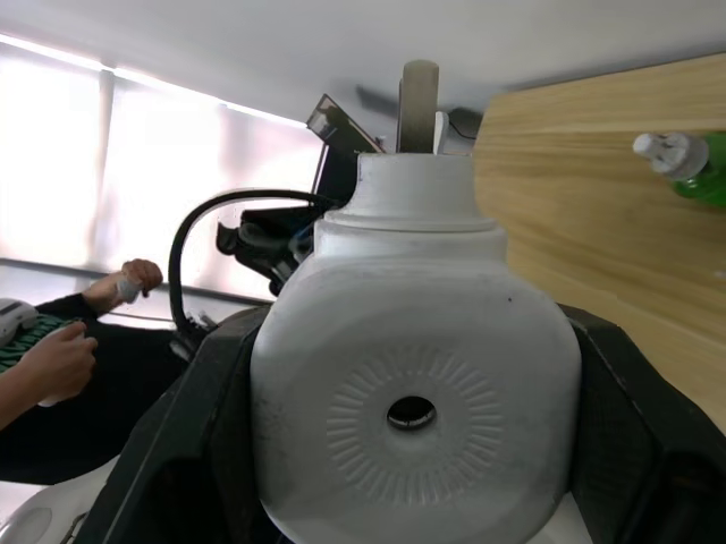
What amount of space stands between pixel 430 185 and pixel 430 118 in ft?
0.051

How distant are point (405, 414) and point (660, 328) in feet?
1.012

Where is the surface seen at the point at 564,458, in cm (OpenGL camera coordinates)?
(3.4, -3.2, -7.4)

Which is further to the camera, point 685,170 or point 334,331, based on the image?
point 685,170

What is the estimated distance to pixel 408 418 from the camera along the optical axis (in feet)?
0.248

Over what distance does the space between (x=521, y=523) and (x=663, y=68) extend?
419mm

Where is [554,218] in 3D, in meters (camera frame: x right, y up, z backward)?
(0.193, 0.052, -0.447)

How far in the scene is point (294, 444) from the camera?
0.072 m

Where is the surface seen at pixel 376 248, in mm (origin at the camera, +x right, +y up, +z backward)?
(2, 4, -74)

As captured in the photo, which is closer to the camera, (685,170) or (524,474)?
(524,474)

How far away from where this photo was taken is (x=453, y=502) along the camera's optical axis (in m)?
0.074

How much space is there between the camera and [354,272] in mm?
70

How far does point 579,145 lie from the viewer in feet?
1.435

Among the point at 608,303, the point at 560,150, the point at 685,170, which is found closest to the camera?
the point at 685,170

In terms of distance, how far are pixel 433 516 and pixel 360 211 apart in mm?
54

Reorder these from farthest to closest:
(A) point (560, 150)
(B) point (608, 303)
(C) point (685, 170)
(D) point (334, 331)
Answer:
(A) point (560, 150) → (B) point (608, 303) → (C) point (685, 170) → (D) point (334, 331)

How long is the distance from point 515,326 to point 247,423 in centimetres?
4.6

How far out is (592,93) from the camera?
1.438ft

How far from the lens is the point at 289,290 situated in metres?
0.075

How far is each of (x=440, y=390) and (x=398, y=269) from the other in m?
0.021

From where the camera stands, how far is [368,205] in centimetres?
7.7

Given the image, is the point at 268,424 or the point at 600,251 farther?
the point at 600,251

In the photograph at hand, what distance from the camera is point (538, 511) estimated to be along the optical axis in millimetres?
75
